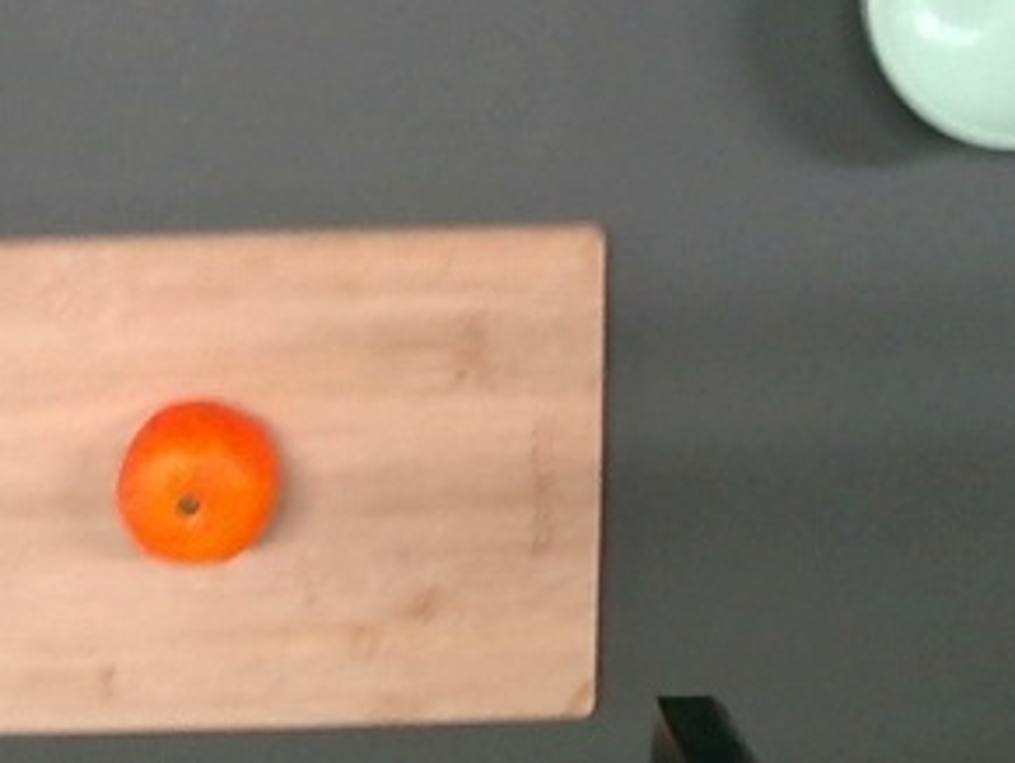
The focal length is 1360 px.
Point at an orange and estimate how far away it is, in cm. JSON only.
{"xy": [201, 474], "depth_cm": 56.7}
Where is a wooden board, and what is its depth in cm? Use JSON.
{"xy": [418, 586], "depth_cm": 63.5}
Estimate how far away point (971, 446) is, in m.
0.635
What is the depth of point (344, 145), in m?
0.598
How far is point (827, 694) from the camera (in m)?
0.665
